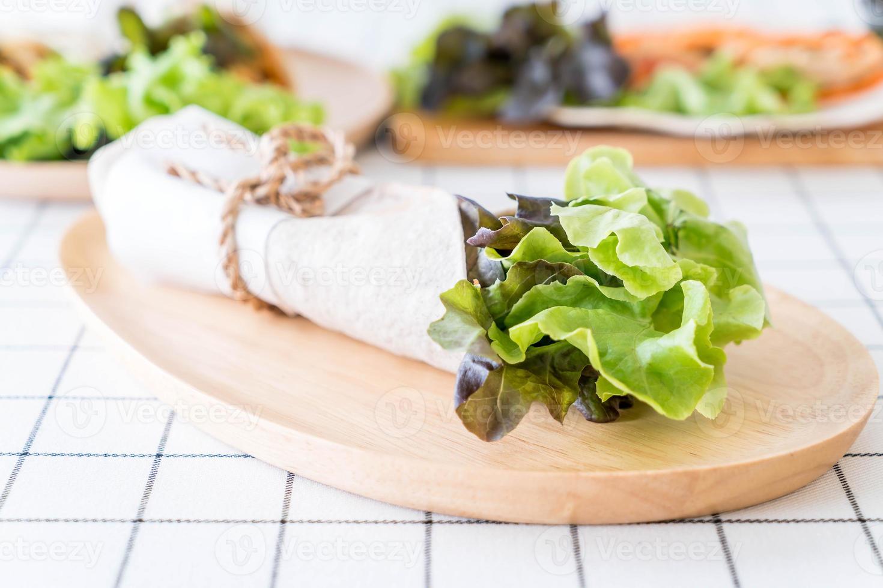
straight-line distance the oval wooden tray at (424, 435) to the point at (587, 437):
5.0 cm
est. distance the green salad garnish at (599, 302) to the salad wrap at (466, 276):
4.4 cm
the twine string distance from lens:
47.4 cm
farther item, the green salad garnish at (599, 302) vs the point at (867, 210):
the point at (867, 210)
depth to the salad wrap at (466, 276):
42.5 cm
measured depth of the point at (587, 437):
41.1 cm
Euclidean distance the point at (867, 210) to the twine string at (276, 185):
28.6 cm
